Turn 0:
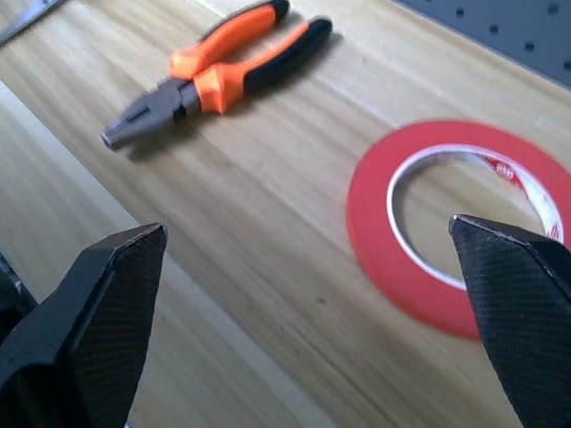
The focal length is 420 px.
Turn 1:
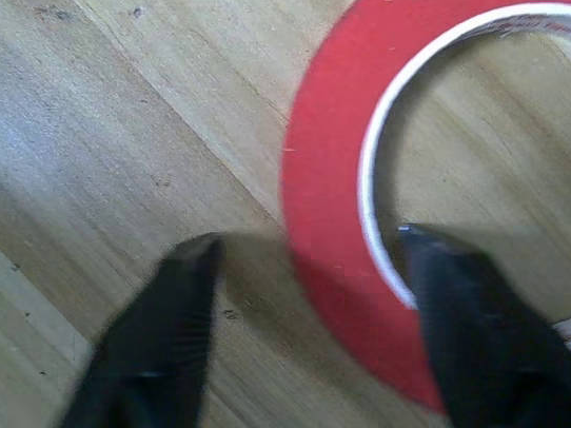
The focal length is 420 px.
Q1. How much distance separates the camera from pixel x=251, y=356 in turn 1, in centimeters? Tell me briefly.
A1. About 10.9 centimeters from the camera.

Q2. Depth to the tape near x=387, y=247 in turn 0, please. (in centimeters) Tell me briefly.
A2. Depth: 19.0 centimeters.

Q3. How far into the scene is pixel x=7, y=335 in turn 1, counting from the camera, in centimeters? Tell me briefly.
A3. That's 10.8 centimeters.

